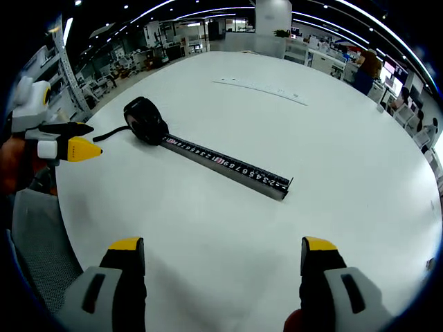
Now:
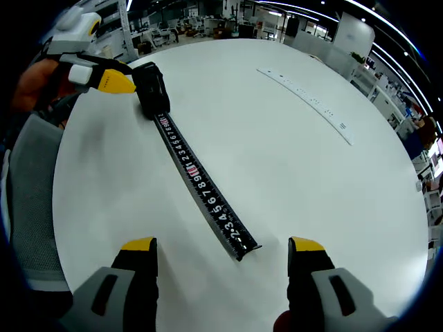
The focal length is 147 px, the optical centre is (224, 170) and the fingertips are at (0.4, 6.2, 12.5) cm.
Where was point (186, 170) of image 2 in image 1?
[215, 161]
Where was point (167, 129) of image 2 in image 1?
[179, 144]
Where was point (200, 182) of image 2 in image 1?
[229, 165]
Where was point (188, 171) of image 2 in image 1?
[217, 162]
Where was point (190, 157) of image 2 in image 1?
[211, 154]
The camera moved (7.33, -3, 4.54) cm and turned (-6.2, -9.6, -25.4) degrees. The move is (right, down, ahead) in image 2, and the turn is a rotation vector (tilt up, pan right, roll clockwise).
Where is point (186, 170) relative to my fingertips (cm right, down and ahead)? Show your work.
Match in image 1: (215, 161)
Lens distortion: small
Without the rotation = (215, 161) rotated by (6.2, 9.6, 25.4) degrees = (247, 148)
Parallax in x = 247 - 186 = 61 px
Pixels from centre = 247 - 224 = 23 px
Depth = (focal length * move right - pixels from centre * move ahead) / parallax = (147 * 7.33 - 23 * 4.54) / 61 = (1077.51 - 104.42) / 61 = 973.09 / 61 = 16.0 cm
Right of the camera = (x - centre x) * depth / focal length = (186 - 224) * 16.0 / 147 = -4.1 cm
Down from the camera = (y - centre y) * depth / focal length = (170 - 170) * 16.0 / 147 = 0.0 cm
From the fingertips = (right, down, depth) - fingertips = (-4.1, 0.0, 16.0) - (0.4, 6.2, 12.5) = (-4.5, -6.2, 3.5) cm
Between the fingers? no
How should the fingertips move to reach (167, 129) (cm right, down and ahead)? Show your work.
Match in image 1: (179, 144)
Lens distortion: small
Without the rotation = (179, 144) rotated by (6.2, 9.6, 25.4) degrees = (222, 117)
Parallax in x = 222 - 167 = 55 px
Pixels from centre = 222 - 224 = -2 px
Depth = (focal length * move right - pixels from centre * move ahead) / parallax = (147 * 7.33 - (-2) * 4.54) / 55 = (1077.51 - (-9.08)) / 55 = 1086.59 / 55 = 19.8 cm
Right of the camera ≈ -8.2 cm
Down from the camera ≈ -6.0 cm
From the fingertips = (right, down, depth) - fingertips = (-8.2, -6.0, 19.8) - (0.4, 6.2, 12.5) = (-8.6, -12.2, 7.3) cm
Between the fingers? no
